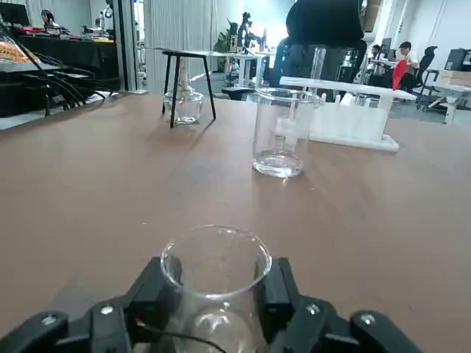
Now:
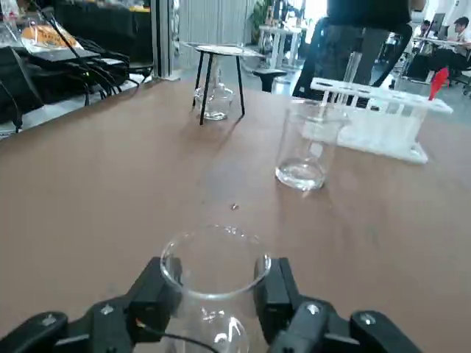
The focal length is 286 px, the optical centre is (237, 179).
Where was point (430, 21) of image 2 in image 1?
[380, 45]
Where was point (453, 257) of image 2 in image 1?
[440, 227]
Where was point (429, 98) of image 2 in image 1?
[392, 90]
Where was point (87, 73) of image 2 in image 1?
[47, 86]
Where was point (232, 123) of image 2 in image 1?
[204, 126]
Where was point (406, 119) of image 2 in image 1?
[374, 110]
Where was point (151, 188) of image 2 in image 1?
[119, 184]
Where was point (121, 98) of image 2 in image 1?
[86, 109]
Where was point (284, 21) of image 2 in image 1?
[248, 48]
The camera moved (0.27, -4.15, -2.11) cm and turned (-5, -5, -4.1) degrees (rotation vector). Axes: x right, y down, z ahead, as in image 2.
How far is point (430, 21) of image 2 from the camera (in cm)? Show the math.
In image 1: (380, 45)
Lens distortion: small
Corrected for the turn = (380, 45) rotated by (5, 5, 4.1) degrees = (432, 18)
Disparity in y = 18 - 21 = -3 px, too small to triangulate
Depth by eye ≈ 473.5 cm
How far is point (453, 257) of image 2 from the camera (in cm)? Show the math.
In image 1: (440, 227)
Lens distortion: small
Corrected for the turn = (440, 227) rotated by (5, 5, 4.1) degrees = (474, 220)
Disparity in y = 220 - 257 = -37 px
Pixels from centre = 220 - 179 = 41 px
Depth = (focal length · move down - pixels from centre · move ahead) / disparity = (286 · (-4.15) - 41 · (-2.11)) / (-37) = (-1186.9 - (-86.51)) / (-37) = -1100.39 / (-37) = 29.7 cm
